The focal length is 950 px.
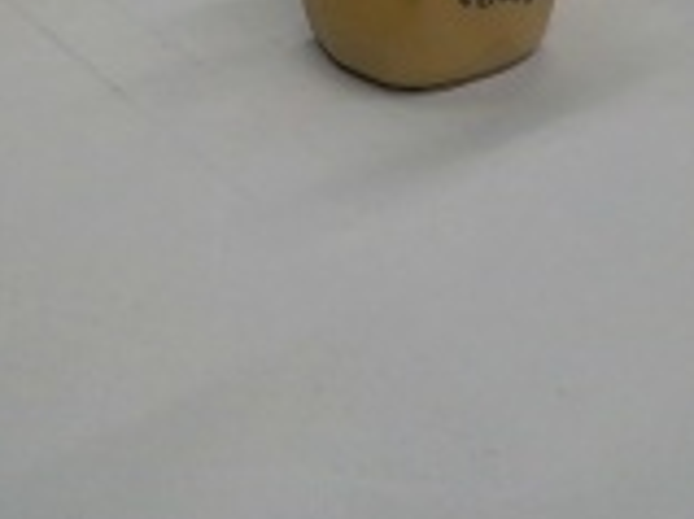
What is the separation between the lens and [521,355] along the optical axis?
0.681 feet

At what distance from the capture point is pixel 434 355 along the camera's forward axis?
20.6cm

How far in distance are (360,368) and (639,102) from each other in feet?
0.494

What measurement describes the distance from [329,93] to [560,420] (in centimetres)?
13.9

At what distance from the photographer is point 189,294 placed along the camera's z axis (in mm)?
218

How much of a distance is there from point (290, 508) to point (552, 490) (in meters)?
0.049

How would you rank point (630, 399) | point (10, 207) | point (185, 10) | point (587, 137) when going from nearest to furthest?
point (630, 399) < point (10, 207) < point (587, 137) < point (185, 10)

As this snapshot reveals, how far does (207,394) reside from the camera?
19.5 cm

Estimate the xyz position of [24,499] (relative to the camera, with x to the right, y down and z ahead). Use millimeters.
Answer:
(-57, 42, 173)

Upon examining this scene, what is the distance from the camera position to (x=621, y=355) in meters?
0.209

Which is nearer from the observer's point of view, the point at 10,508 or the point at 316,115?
the point at 10,508

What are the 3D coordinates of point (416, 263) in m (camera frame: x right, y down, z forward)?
(0.017, 0.001, 0.230)

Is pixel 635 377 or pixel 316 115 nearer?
pixel 635 377

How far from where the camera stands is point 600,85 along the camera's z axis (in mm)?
307

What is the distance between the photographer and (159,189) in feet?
0.817

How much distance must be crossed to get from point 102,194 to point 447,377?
0.104m

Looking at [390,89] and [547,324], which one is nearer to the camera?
[547,324]

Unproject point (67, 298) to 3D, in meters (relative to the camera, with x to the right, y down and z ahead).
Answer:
(-0.063, 0.008, 0.215)

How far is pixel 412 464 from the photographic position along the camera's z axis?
0.184 metres

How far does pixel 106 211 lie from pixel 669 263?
0.465 feet

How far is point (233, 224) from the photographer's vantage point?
0.239 meters

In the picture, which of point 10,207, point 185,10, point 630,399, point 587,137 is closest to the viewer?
point 630,399

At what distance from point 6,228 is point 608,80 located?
0.194 m
